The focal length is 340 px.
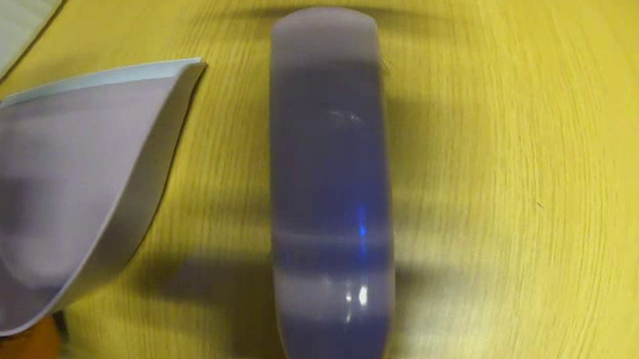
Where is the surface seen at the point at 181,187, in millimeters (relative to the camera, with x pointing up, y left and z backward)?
(-2, 59, -134)

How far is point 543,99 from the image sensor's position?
5.04 inches

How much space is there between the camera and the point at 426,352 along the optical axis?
0.11 m

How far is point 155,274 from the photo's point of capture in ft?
0.42

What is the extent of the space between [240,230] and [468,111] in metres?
0.11

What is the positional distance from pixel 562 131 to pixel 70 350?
291 millimetres

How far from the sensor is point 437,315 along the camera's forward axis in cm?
11.4

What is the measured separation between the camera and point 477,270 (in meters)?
0.12

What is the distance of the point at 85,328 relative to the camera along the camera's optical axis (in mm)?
124

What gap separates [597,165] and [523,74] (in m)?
0.06

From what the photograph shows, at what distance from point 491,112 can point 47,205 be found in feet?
0.75

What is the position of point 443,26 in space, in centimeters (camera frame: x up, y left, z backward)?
(8.8, -5.8, -13.7)

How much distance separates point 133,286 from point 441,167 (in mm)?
147

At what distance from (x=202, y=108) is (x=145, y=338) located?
12.3 cm

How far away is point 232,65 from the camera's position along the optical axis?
0.467 feet

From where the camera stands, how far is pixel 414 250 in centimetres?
11.9

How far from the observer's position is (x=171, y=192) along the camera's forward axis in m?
0.13

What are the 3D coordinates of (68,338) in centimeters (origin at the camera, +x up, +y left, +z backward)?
(-9.2, 14.5, -12.4)
